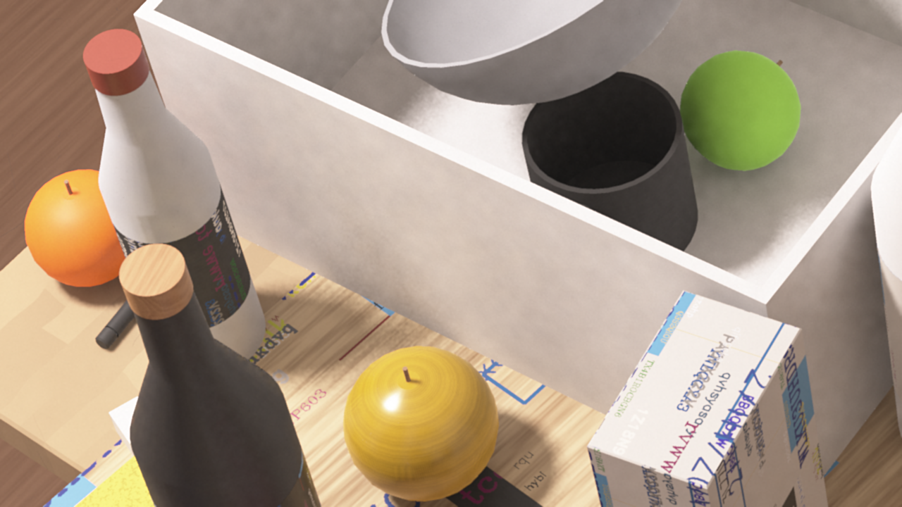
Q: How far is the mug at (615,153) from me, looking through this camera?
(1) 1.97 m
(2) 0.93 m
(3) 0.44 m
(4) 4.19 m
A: (1) 1.97 m
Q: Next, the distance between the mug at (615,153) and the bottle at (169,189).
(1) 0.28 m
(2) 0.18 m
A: (1) 0.28 m
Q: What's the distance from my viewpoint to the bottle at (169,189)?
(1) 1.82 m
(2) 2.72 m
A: (1) 1.82 m
